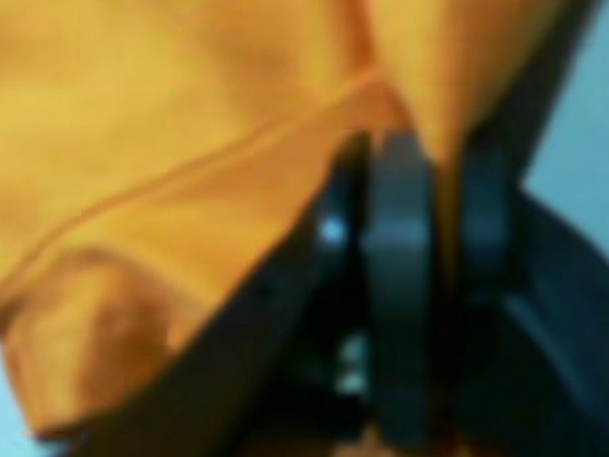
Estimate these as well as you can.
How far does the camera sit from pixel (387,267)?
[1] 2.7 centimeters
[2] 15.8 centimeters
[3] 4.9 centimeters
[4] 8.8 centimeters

4

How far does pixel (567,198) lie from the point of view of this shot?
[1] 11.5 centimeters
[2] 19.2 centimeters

1

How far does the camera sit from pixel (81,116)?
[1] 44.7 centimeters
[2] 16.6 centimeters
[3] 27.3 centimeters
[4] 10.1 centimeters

2

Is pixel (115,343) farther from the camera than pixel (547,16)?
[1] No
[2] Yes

2

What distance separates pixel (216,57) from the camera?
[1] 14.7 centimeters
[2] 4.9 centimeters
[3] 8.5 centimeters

1

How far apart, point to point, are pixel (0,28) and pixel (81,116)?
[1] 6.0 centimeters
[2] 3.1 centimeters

2

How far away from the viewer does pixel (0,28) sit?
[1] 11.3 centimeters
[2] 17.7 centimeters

2

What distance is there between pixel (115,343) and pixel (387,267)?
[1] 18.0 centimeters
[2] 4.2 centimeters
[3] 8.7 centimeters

3

